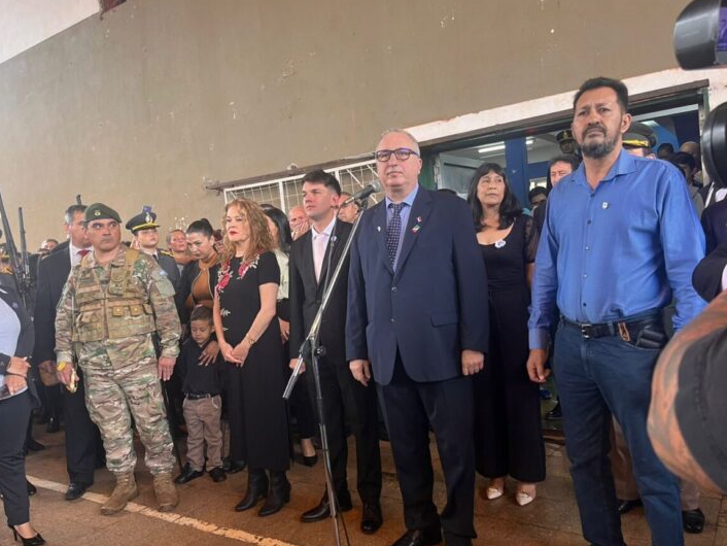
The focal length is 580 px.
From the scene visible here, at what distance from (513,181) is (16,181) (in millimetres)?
9116

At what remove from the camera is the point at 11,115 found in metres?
10.4

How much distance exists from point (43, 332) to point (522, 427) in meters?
3.24

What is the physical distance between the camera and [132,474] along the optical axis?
144 inches

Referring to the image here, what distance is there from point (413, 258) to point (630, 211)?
87 cm

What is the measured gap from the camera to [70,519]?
3.45 m

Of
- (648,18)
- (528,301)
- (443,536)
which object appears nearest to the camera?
(443,536)

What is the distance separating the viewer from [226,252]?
11.8 ft

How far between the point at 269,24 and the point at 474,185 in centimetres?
472

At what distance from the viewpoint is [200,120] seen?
7.78 metres

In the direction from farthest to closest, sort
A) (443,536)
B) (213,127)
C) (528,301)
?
(213,127) > (528,301) > (443,536)

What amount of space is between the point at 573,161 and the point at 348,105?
319cm

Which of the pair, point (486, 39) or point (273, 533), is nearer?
point (273, 533)

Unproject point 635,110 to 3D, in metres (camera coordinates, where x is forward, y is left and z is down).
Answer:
(4.57, -2.11, -1.26)

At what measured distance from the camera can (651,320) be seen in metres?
2.05

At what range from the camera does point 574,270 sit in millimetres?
2219

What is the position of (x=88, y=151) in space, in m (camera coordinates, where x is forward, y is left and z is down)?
(9.21, 4.36, -1.91)

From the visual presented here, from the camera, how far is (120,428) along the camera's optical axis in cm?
352

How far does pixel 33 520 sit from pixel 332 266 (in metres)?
2.42

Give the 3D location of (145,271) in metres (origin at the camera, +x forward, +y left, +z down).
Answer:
(3.58, 1.34, -0.01)

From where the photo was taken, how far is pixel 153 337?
163 inches

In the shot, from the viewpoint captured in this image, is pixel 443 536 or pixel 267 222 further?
pixel 267 222

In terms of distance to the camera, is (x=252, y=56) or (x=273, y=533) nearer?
(x=273, y=533)
